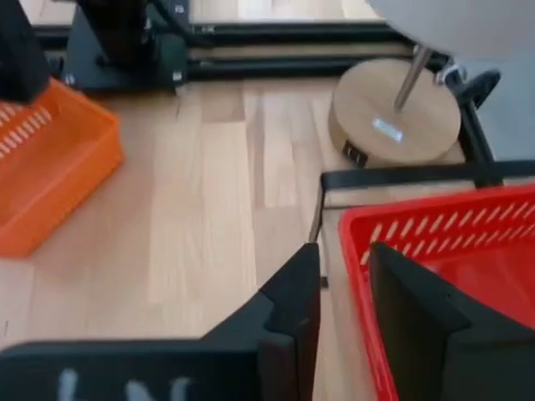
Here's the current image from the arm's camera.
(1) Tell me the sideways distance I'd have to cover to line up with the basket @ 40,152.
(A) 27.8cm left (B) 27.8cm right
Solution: A
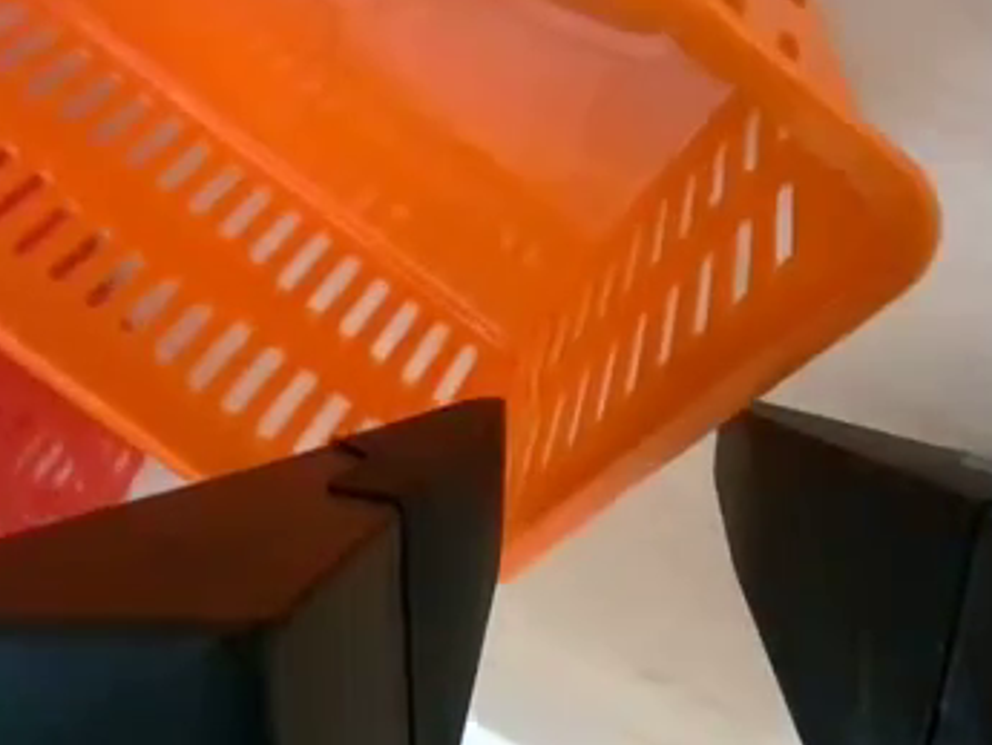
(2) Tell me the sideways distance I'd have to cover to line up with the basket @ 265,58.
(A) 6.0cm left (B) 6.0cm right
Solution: A
